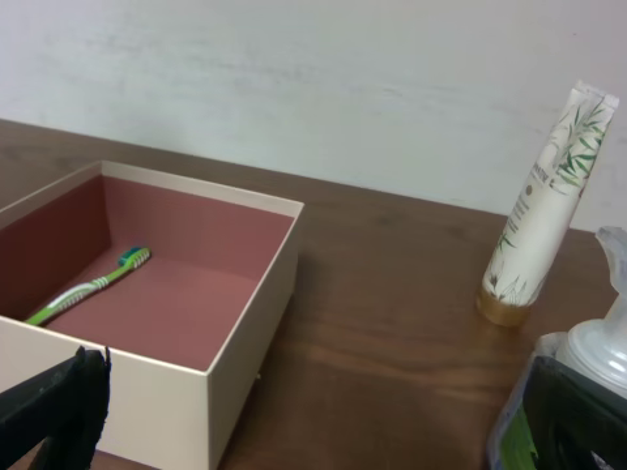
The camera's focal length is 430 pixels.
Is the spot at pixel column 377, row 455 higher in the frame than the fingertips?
No.
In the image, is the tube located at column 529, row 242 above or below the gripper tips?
Above.
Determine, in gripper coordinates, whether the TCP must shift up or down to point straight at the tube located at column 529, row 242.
Down.
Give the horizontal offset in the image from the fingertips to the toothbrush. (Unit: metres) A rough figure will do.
Left: 0.17 meters.
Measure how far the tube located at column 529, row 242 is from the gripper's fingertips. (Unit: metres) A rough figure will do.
0.30 meters.
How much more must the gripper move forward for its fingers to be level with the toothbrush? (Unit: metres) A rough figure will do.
0.27 meters.
